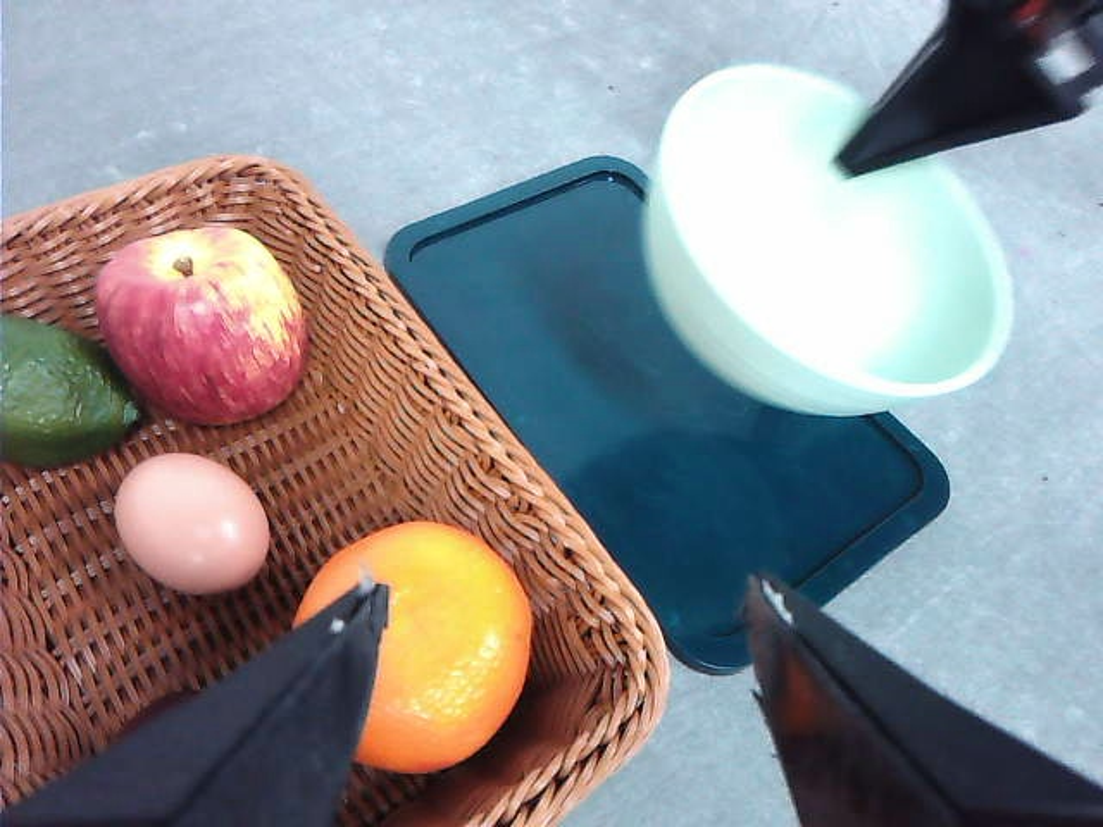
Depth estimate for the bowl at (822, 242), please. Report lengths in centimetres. About 33.9 centimetres
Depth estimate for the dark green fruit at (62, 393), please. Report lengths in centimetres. About 28.4 centimetres
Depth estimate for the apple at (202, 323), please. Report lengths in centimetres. About 27.9 centimetres
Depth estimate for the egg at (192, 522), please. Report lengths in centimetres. About 26.7 centimetres
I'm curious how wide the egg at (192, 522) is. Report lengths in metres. About 0.057 metres
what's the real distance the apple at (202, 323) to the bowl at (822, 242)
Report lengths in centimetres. About 25.0 centimetres
